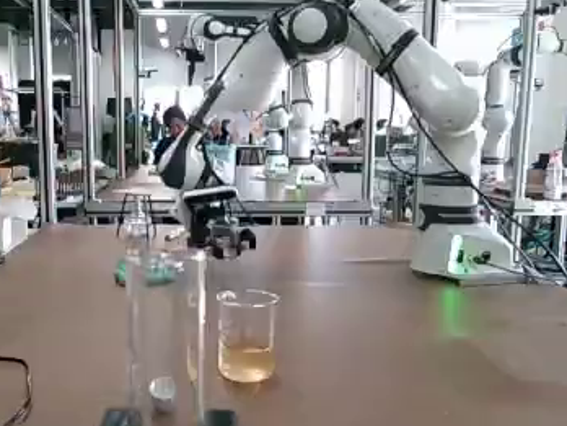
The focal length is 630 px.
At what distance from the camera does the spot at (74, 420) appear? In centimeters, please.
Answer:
Close to 63.6 centimeters.
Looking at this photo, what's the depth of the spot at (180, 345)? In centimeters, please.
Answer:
Estimated at 13.4 centimeters.
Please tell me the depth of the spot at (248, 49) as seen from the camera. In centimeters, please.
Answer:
Somewhere near 138.9 centimeters.
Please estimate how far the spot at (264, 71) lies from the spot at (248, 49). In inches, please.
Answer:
The distance is about 2.3 inches.
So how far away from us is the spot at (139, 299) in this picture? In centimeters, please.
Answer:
Depth: 13.6 centimeters.
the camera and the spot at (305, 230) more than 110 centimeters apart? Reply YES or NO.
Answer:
YES.
